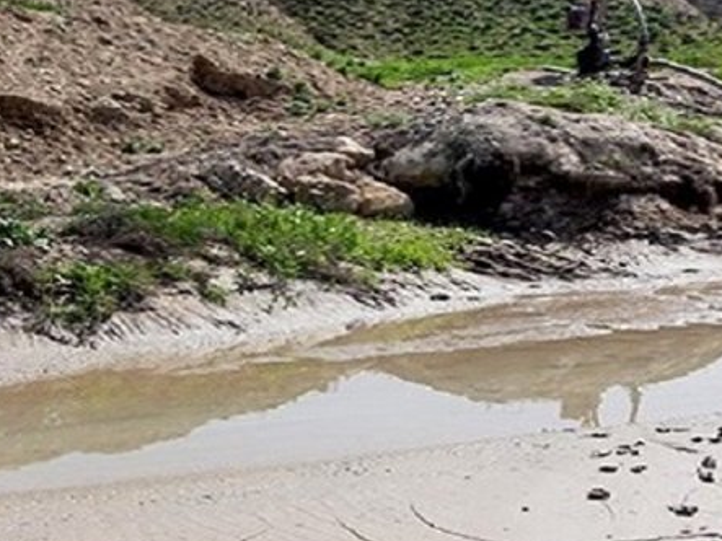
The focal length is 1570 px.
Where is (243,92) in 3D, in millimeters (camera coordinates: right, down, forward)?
(-1461, -2229, 19810)

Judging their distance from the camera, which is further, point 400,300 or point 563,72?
point 563,72

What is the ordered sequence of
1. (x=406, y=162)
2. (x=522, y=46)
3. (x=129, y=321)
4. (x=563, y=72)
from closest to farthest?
(x=129, y=321) → (x=406, y=162) → (x=563, y=72) → (x=522, y=46)

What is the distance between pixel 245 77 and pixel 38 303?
30.4ft

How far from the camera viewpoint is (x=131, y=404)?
9517 mm

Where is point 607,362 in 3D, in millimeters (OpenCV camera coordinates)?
(1791, 670, 11298)

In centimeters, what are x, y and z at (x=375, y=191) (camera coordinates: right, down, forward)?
(15, -76, 1519)

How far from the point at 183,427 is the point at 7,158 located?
25.9 ft

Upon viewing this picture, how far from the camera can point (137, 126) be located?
17834 millimetres

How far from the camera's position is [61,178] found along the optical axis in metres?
15.2

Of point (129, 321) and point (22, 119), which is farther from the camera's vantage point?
point (22, 119)

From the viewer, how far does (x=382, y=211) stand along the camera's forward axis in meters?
15.1

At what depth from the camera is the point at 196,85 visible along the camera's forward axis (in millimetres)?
19542

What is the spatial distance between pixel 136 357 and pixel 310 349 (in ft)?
4.35

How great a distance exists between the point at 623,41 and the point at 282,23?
8.36 metres

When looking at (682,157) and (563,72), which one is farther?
(563,72)

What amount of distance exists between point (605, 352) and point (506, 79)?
416 inches

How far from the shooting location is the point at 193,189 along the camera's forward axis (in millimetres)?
14273

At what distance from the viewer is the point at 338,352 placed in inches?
446

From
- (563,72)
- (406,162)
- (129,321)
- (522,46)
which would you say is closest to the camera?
(129,321)

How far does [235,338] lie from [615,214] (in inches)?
231

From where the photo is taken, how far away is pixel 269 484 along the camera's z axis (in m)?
7.29

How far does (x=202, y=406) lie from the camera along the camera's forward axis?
9.53 metres
